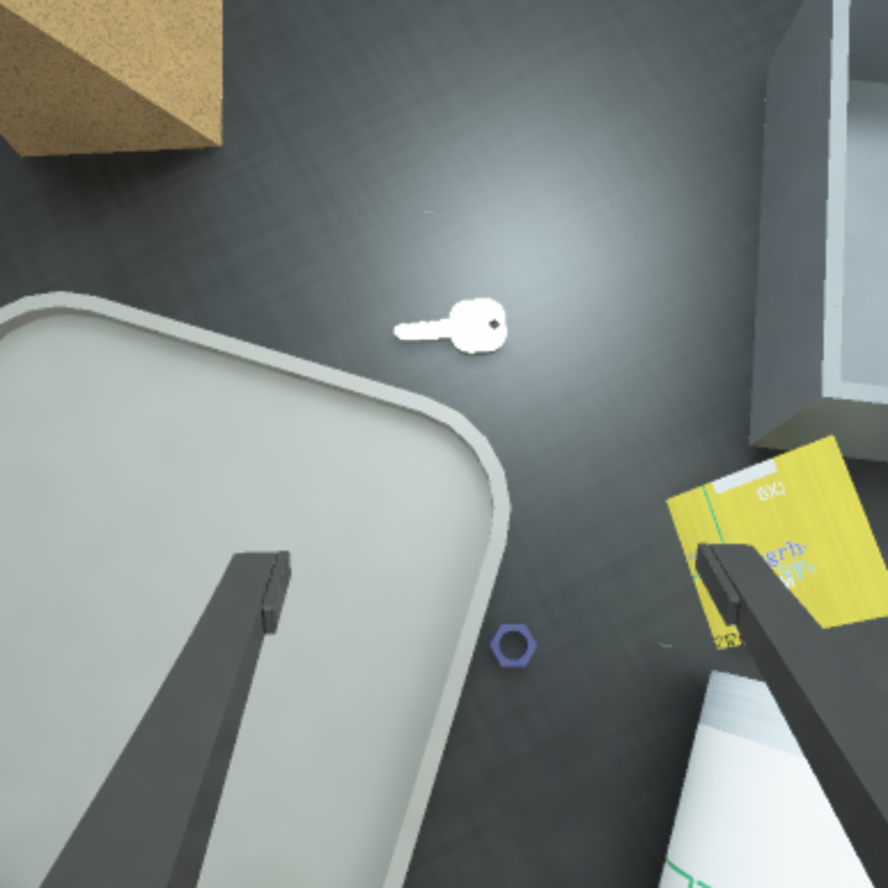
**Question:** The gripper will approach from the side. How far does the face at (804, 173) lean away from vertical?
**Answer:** 0 degrees

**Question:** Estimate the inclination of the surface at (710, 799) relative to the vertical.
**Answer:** 25 degrees

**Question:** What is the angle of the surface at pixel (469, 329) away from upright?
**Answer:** 90 degrees

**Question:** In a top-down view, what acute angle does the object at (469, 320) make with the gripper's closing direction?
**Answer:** 2 degrees

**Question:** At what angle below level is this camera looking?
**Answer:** 78 degrees

